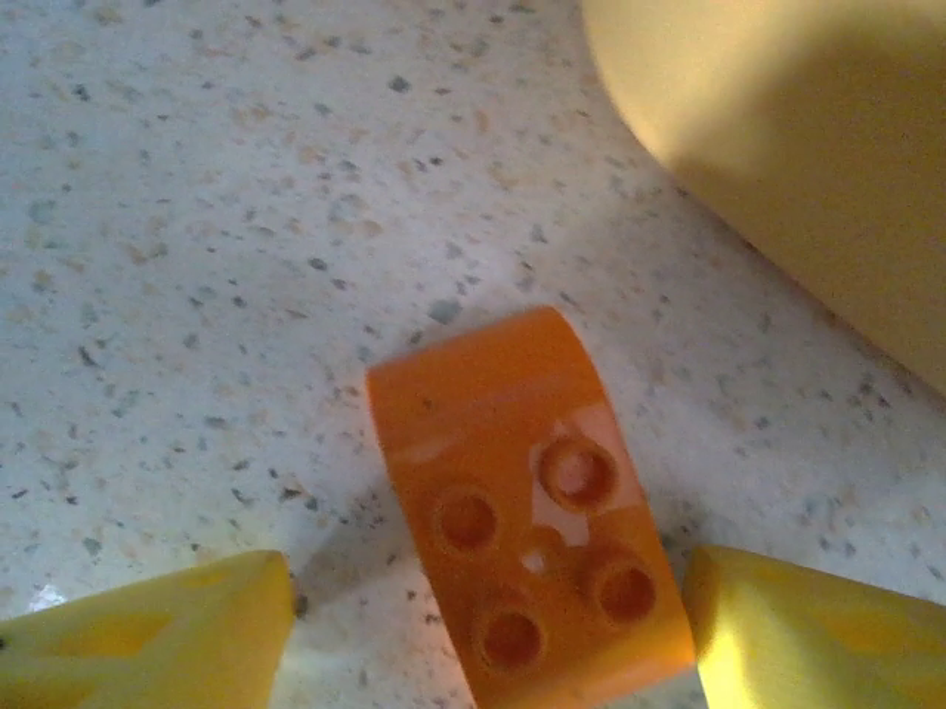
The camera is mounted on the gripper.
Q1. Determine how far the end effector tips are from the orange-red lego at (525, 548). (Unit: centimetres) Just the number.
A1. 2.0

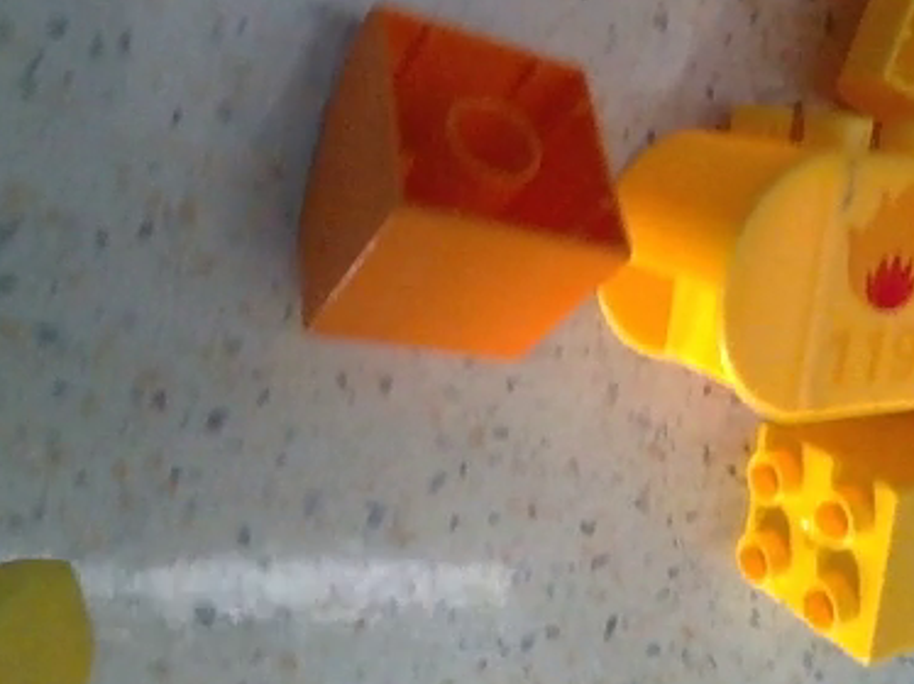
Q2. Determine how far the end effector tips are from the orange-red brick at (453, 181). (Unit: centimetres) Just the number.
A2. 4.8

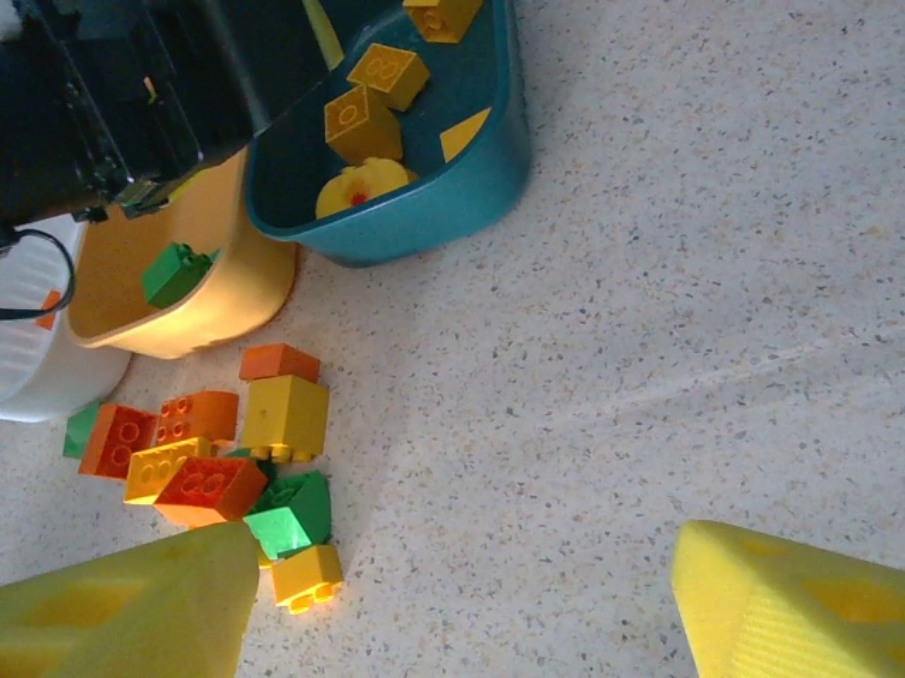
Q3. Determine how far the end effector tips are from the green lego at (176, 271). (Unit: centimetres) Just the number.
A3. 35.7

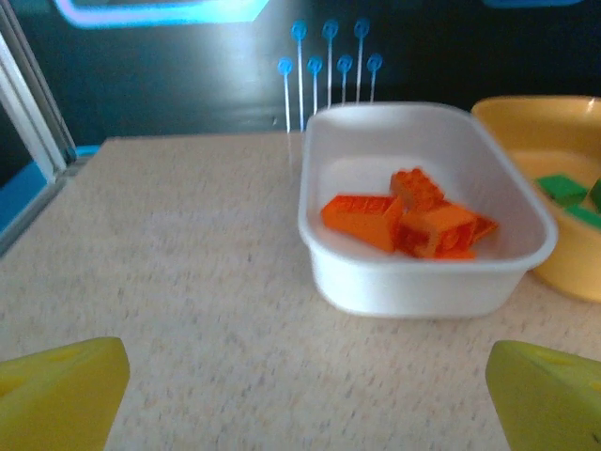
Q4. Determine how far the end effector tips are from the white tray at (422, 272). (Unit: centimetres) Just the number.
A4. 12.9

